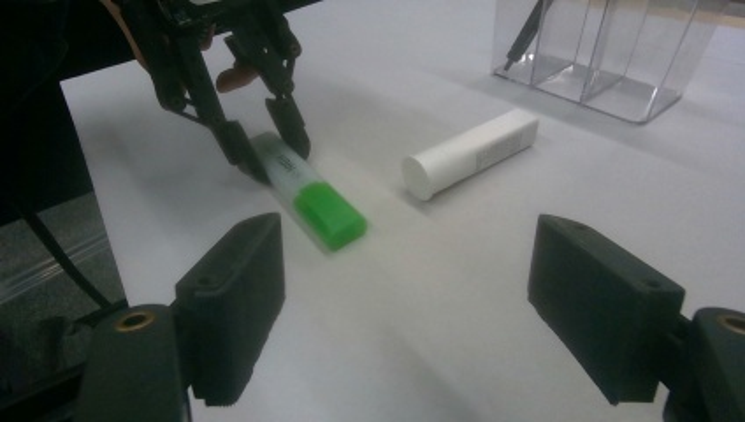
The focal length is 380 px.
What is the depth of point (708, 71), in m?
0.29
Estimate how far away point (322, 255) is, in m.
0.20
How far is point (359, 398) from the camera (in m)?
0.14
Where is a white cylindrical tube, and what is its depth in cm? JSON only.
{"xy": [471, 153], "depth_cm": 21.6}
